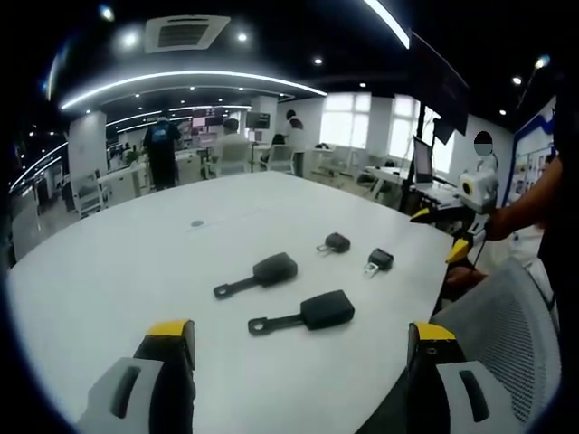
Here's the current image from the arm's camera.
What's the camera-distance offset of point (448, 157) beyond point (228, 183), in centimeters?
164.2 centimeters

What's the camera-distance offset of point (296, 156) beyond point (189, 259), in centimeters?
251.1 centimeters

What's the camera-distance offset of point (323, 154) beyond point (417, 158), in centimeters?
298.9 centimeters

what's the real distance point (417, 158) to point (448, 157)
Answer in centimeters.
309.2 centimeters

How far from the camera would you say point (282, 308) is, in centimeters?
28.8 centimeters

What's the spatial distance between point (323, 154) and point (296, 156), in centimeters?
103.2 centimeters

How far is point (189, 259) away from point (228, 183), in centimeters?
61.5 centimeters

